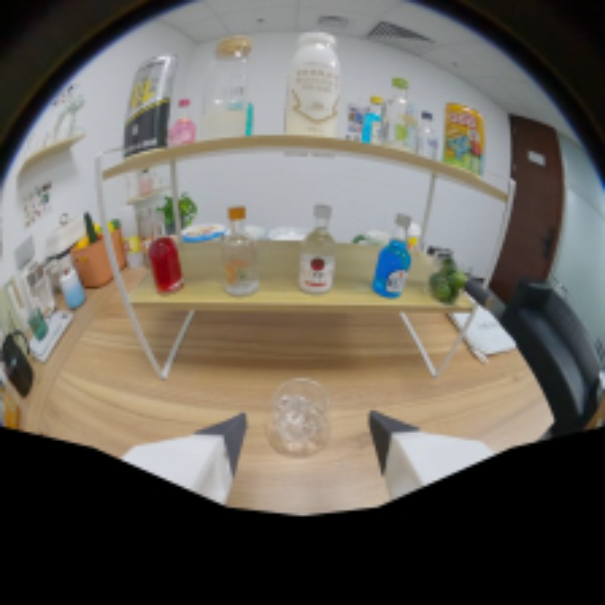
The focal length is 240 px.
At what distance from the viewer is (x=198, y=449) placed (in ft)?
0.251

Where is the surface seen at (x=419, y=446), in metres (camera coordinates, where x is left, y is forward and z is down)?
(-0.048, 0.074, 0.058)

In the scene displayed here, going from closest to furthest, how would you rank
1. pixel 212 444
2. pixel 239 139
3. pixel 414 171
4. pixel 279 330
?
pixel 212 444 < pixel 239 139 < pixel 279 330 < pixel 414 171

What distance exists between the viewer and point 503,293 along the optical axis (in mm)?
2087

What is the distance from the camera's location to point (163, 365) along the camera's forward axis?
1.166ft

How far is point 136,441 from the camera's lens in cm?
22.9

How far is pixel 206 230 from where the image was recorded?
0.628m

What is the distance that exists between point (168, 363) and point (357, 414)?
32.2 cm

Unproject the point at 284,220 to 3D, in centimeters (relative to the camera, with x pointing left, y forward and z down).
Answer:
(15.6, 199.1, -74.3)

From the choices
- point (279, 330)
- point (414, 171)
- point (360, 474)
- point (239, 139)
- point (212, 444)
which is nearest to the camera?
point (212, 444)

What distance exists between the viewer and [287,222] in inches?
78.97

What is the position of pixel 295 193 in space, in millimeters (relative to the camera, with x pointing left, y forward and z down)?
(59, 1854, -946)

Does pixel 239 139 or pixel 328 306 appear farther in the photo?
pixel 328 306

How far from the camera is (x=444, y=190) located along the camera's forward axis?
181.5 centimetres

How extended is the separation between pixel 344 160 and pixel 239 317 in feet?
5.893

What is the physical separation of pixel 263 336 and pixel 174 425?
0.233 m

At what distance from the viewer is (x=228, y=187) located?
5.830 ft

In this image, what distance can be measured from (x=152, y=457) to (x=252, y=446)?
9.39 inches

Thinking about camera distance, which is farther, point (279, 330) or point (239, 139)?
point (279, 330)

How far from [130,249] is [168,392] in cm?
56.2

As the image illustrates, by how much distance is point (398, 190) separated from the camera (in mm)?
1840

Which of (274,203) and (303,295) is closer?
(303,295)

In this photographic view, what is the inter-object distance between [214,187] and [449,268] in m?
2.026
